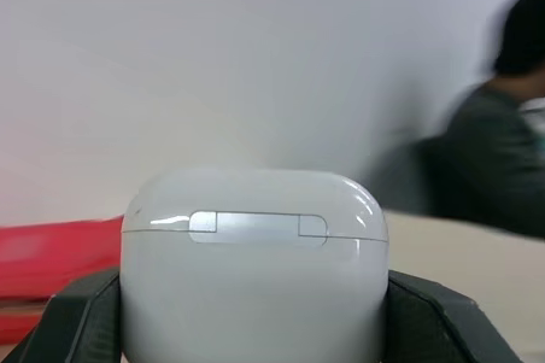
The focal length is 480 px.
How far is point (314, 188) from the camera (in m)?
0.091
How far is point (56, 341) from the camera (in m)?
0.068
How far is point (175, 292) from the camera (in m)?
0.088
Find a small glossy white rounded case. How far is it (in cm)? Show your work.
Location: (255, 273)
Endpoints: (121, 285), (386, 285)
Span in pixels = 386 - 121 = 265 px
Real span: about 5.1 cm
Depth = focal length * real span / span in pixels = 480 * 5.1 / 265 = 9.2 cm
